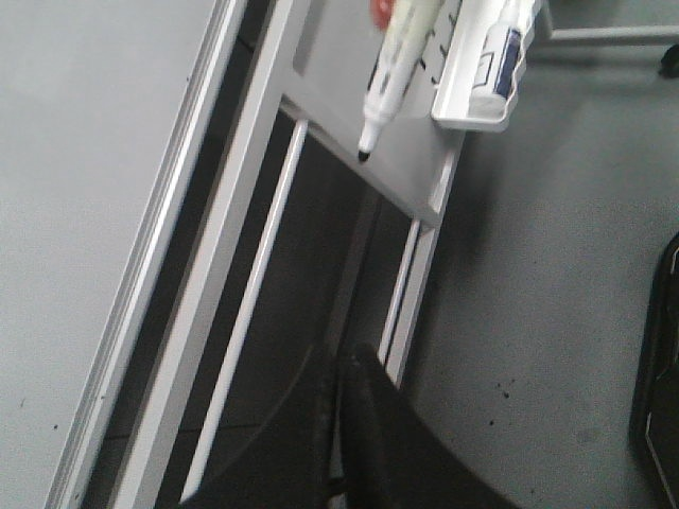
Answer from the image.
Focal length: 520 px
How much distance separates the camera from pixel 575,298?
0.923 meters
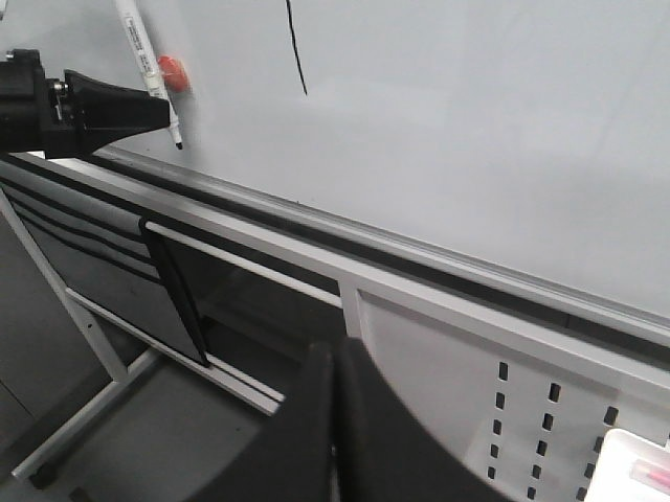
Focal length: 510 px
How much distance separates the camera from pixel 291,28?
0.323 meters
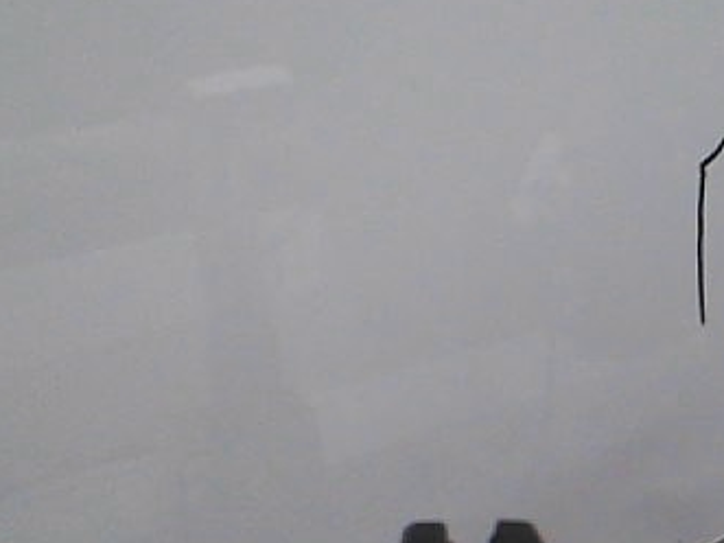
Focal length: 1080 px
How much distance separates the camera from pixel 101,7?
0.264 meters
